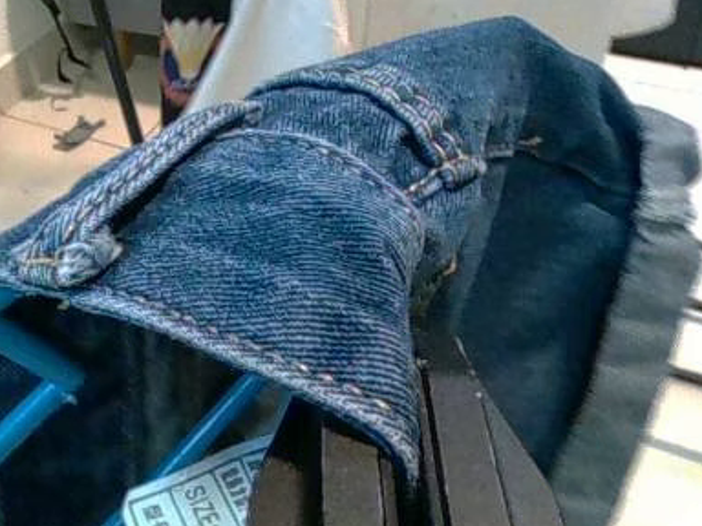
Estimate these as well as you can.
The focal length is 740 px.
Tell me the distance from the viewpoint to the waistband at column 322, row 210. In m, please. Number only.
0.087

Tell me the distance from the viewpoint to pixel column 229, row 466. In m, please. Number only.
0.108

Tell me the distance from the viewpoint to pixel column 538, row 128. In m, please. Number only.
0.141

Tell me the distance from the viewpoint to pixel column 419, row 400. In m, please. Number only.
0.082

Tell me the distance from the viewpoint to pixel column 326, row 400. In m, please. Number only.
0.072

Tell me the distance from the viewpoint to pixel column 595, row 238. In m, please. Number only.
0.143

